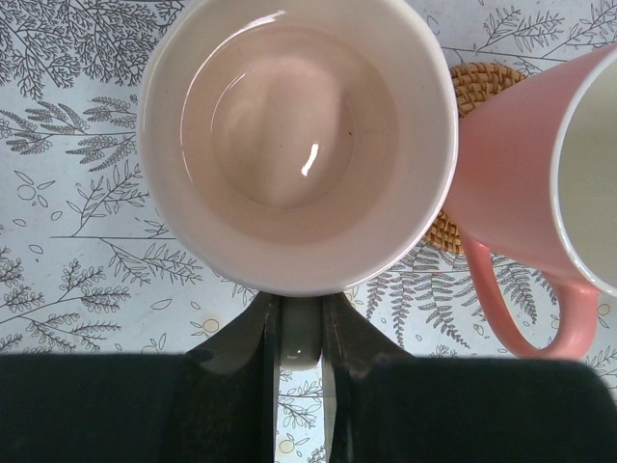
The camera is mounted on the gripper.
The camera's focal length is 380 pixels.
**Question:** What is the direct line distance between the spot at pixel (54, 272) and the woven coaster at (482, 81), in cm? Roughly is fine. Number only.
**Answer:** 25

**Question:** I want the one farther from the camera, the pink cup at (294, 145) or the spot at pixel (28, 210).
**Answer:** spot at pixel (28, 210)

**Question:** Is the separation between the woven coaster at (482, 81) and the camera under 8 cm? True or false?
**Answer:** false

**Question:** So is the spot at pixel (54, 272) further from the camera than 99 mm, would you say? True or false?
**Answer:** true

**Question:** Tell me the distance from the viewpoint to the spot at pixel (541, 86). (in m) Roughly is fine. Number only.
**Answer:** 0.12

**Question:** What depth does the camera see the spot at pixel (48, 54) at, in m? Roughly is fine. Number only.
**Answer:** 0.18

